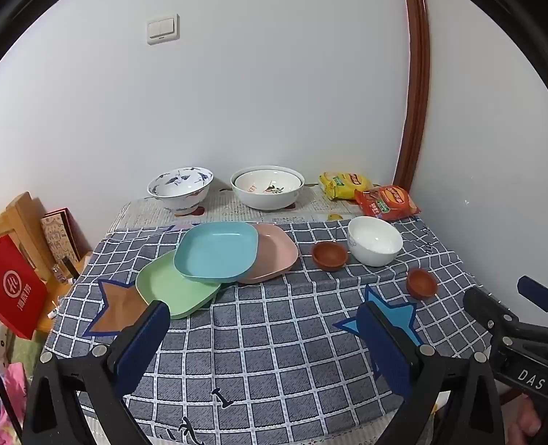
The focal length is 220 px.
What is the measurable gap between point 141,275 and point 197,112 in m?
0.458

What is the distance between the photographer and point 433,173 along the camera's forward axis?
2.059 feet

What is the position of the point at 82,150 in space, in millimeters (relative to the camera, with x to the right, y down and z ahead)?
(-612, -251, 497)

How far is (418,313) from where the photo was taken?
0.319m

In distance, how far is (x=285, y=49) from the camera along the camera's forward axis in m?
0.496

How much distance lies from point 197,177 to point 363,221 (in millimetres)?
465

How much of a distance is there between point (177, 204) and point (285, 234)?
0.881ft

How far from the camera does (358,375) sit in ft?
0.790

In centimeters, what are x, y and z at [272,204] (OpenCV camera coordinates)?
(-0.3, -4.5, 53.9)

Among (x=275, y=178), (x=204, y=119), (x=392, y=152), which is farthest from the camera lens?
(x=392, y=152)

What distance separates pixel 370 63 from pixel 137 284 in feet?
2.832

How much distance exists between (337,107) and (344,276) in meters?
0.517

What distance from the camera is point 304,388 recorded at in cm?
23.0

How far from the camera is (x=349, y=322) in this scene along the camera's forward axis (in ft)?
1.033

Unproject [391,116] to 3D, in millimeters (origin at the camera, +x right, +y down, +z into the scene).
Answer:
(422, -384, 656)

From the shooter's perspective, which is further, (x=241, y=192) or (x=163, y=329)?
(x=241, y=192)

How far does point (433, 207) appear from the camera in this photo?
0.649 meters

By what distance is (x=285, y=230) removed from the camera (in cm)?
50.6

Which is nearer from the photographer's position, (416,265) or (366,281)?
(366,281)

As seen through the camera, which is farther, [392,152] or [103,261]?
[392,152]

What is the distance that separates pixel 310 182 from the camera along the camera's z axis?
73.9cm

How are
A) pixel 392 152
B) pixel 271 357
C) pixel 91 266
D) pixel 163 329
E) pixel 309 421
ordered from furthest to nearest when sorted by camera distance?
pixel 392 152 > pixel 91 266 > pixel 271 357 > pixel 309 421 > pixel 163 329

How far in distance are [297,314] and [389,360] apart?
0.277 metres
